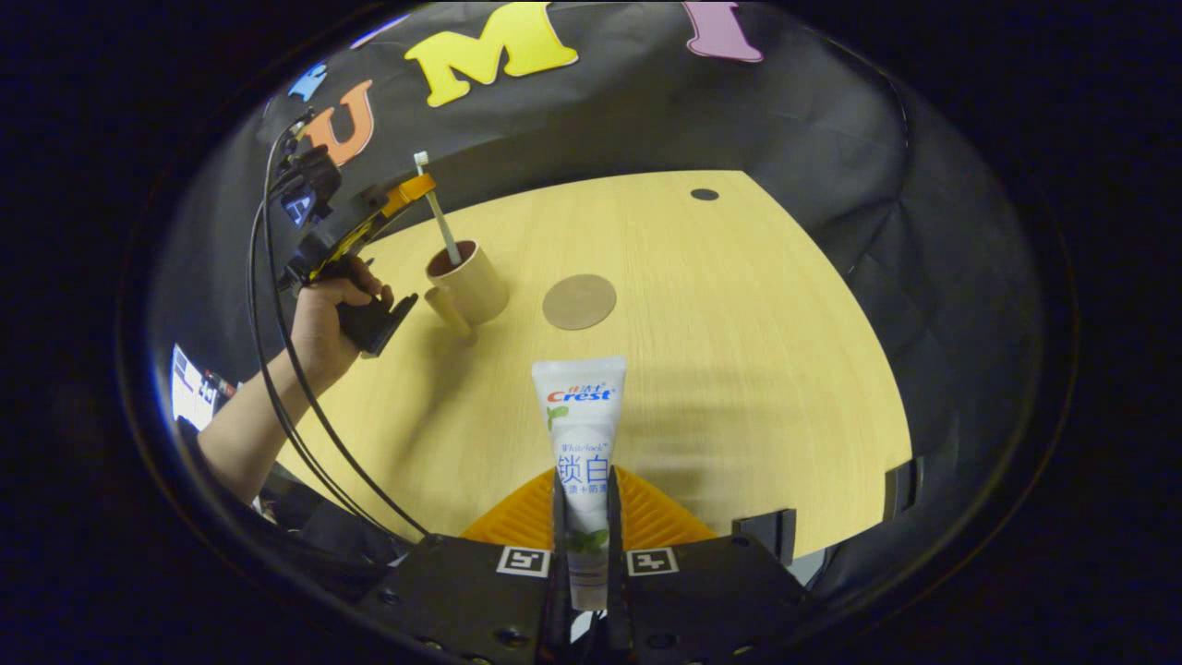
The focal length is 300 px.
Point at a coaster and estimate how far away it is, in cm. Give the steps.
Position in the image: (580, 298)
Edge pixels: (543, 302), (615, 302)
Apparent size = 615 − 543 = 72 px
Physical size ≈ 9.2 cm
Distance = focal length × physical size / apparent size = 300 × 9.2 / 72 = 38.3 cm
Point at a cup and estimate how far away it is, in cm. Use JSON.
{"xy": [474, 294], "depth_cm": 34.8}
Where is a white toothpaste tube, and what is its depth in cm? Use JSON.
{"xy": [580, 384], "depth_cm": 14.1}
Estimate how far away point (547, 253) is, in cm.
44.2
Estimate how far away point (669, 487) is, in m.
0.231
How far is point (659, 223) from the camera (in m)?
0.415
